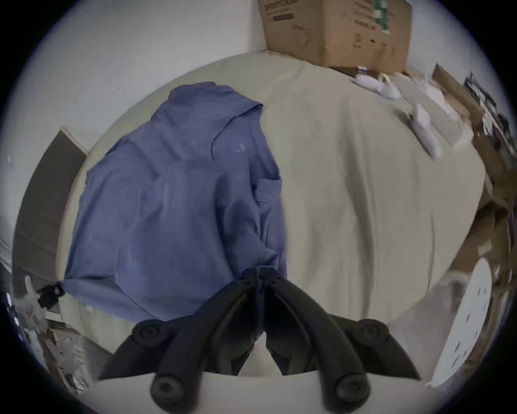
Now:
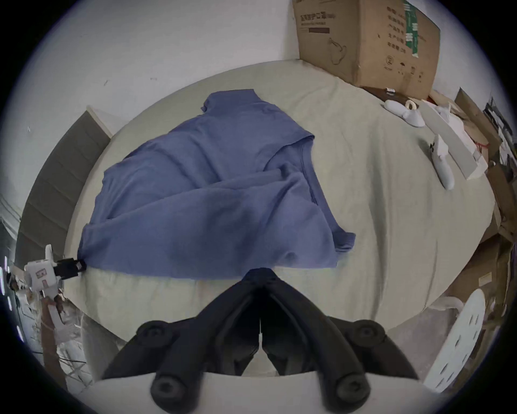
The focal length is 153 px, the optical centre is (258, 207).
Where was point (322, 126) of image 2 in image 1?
[286, 105]
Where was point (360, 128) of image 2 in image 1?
[328, 104]
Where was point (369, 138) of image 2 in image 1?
[339, 112]
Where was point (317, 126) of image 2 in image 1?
[280, 105]
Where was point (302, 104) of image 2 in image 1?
[265, 88]
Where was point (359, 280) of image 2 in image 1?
[342, 269]
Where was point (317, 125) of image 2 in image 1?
[280, 104]
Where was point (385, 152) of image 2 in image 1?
[358, 124]
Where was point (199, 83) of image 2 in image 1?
[166, 84]
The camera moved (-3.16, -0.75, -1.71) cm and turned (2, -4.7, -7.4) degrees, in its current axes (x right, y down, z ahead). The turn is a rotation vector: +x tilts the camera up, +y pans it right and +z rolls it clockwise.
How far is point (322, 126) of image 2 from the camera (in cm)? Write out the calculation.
Same point in image 1: (286, 105)
Lens distortion: too large to triangulate
Depth ≈ 25.6 cm
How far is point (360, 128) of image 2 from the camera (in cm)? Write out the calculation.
Same point in image 1: (328, 104)
Lens distortion: too large to triangulate
Depth ≈ 24.0 cm
